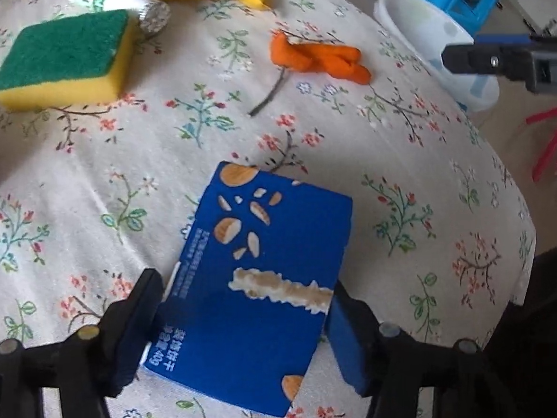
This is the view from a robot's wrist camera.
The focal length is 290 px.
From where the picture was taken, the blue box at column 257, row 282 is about 10.1 cm away.
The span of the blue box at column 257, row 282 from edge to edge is 5.7 cm.
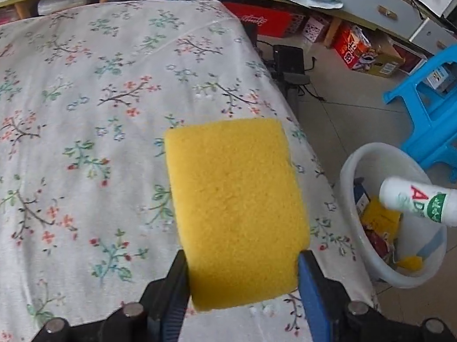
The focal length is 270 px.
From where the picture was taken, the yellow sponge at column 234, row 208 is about 11.3 cm away.
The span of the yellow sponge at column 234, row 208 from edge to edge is 5.7 cm.
